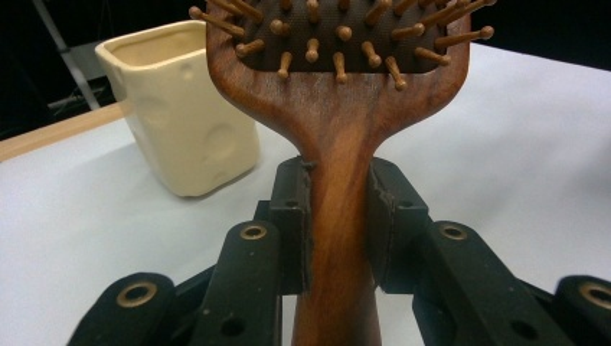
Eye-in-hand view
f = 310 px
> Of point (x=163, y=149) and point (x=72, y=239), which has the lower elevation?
point (x=72, y=239)
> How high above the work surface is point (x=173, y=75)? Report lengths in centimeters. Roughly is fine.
10 cm
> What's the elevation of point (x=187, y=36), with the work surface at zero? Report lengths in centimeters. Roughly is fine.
10 cm
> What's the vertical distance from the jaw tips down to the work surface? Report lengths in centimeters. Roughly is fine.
10 cm
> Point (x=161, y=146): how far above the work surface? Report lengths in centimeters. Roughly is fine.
6 cm
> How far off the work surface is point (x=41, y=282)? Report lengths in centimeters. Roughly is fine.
0 cm
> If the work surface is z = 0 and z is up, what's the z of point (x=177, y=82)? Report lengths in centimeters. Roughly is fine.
10 cm
